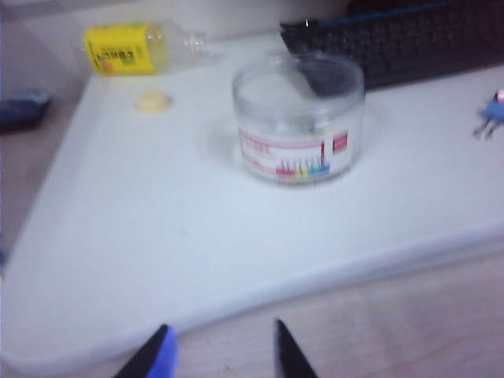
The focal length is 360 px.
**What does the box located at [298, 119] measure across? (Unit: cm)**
For the box located at [298, 119], the width is 9.3 cm.

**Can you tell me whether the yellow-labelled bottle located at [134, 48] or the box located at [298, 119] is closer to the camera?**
The yellow-labelled bottle located at [134, 48] and the box located at [298, 119] differ in depth, and the closer of them is the box.

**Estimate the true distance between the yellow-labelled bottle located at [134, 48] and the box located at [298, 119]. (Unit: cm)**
The 3D distance between the yellow-labelled bottle located at [134, 48] and the box located at [298, 119] comes to 30.7 cm.

